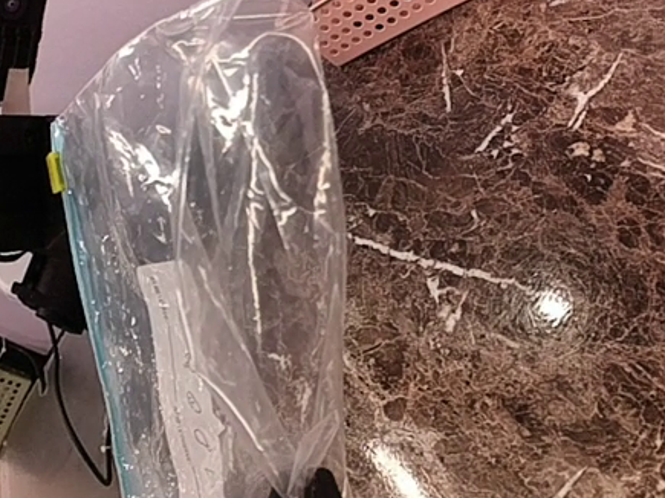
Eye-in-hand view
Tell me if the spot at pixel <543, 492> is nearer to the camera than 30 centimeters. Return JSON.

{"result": true}

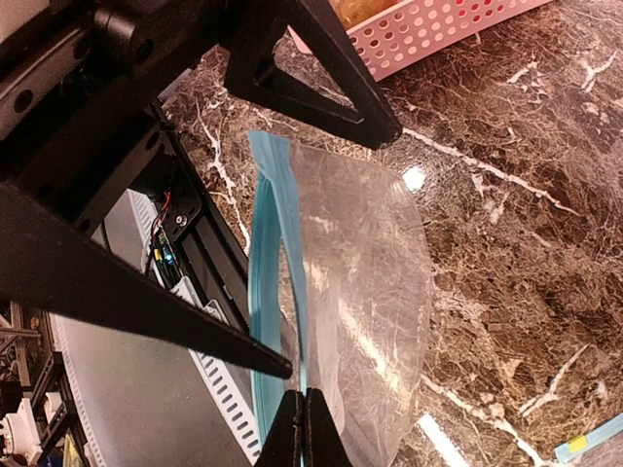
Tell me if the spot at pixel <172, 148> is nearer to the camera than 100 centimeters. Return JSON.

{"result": true}

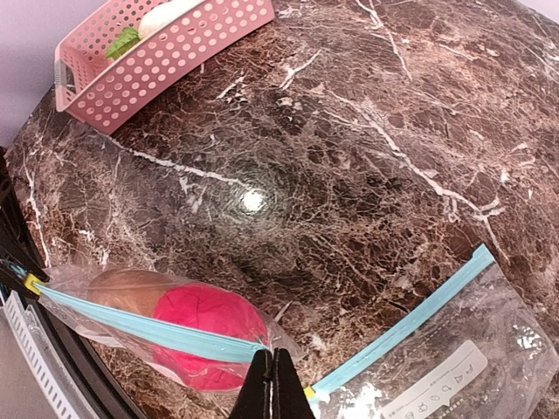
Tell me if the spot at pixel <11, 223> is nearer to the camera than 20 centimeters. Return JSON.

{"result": false}

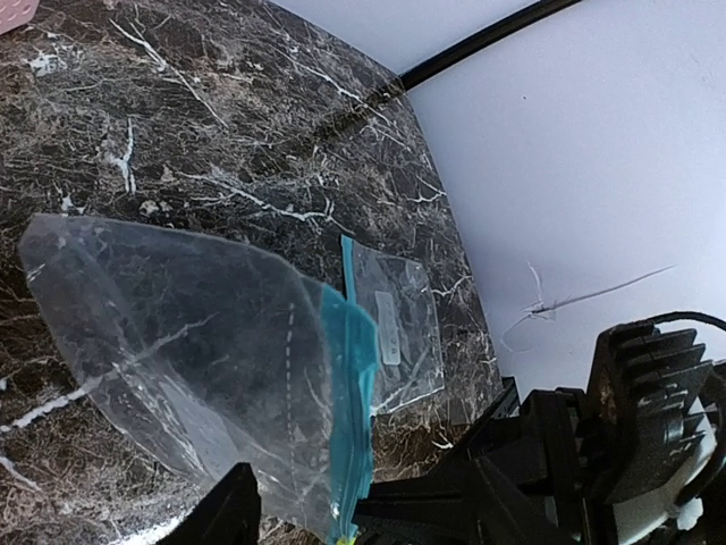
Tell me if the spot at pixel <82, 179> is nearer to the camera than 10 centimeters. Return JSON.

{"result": false}

